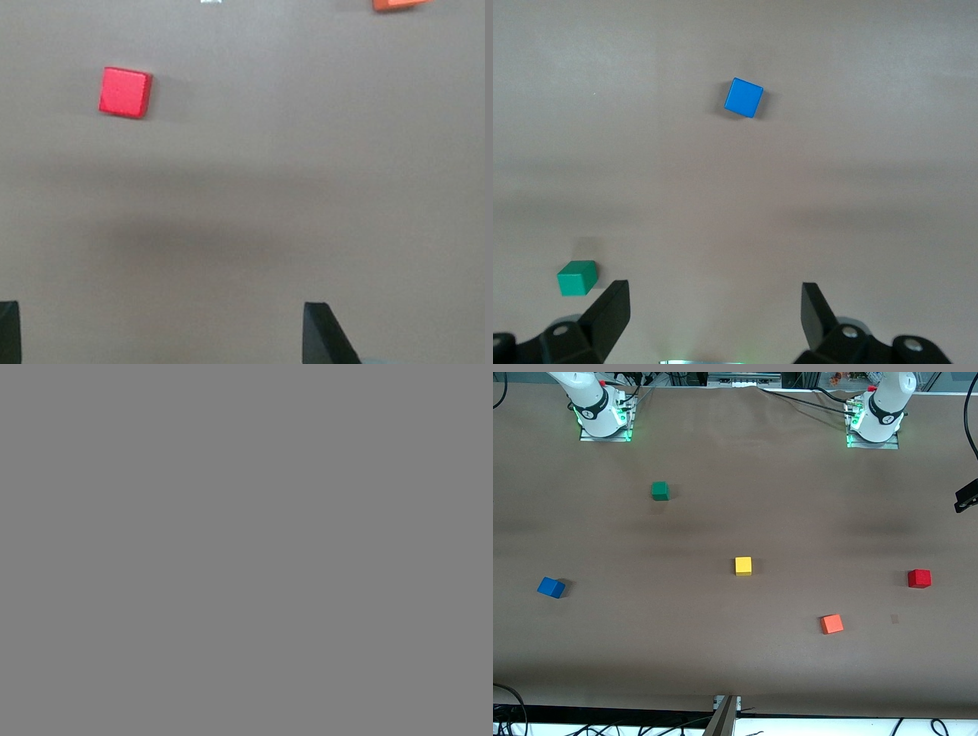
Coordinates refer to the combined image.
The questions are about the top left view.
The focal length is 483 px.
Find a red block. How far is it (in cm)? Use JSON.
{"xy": [125, 92], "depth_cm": 52.6}
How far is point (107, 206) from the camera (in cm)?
59.0
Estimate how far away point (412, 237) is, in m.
0.589
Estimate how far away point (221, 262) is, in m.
0.597
